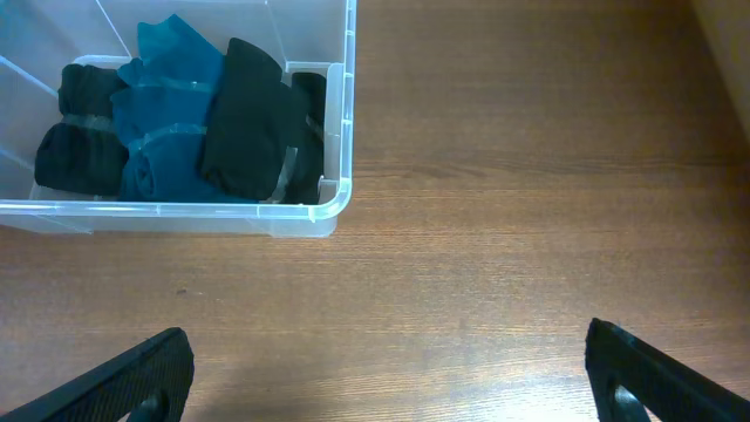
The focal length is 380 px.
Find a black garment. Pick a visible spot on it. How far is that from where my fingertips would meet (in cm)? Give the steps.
Where the fingertips would meet: at (370, 349), depth ≈ 9.5 cm
Black garment: at (82, 154), depth ≈ 40.9 cm
Ahead = object depth - fingertip depth = 40.9 - 9.5 = 31.4 cm
Right of the fingertips ≈ -31.4 cm
Down from the fingertips ≈ -9.5 cm
Total distance = √(ahead² + right² + down²) = √(31.4² + (-31.4)² + (-9.5)²) = 45.4 cm
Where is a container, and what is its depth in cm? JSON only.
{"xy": [82, 31], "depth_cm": 46.2}
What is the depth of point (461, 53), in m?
0.54
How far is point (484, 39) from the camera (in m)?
0.55
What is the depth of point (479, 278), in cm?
43.1
